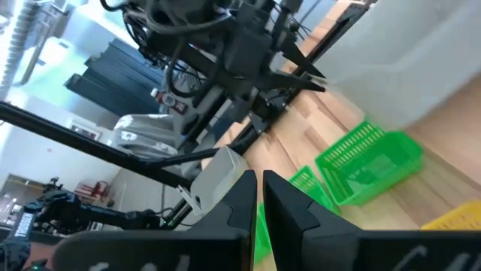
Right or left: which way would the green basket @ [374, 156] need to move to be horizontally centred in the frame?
left
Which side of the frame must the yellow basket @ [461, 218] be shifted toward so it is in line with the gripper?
left
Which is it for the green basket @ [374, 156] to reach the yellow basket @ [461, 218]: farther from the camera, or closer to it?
closer
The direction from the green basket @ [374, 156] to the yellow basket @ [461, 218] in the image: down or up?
down
